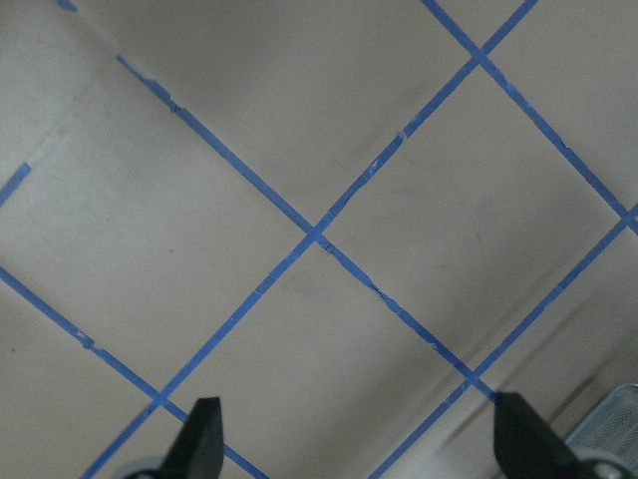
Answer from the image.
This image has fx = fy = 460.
**Question:** Is point (243, 91) out past 0.6 m from the camera? Return a boolean.
**Answer:** False

**Question:** Is point (29, 223) out past 0.3 m from the camera? Return a boolean.
**Answer:** True

**Question:** Is point (355, 369) out past 1 m from the camera? Return a boolean.
**Answer:** False

**Question:** Is point (27, 460) out past 0.3 m from the camera? Return a boolean.
**Answer:** True

**Question:** Is point (595, 383) out past 1 m from the camera? Return a boolean.
**Answer:** False

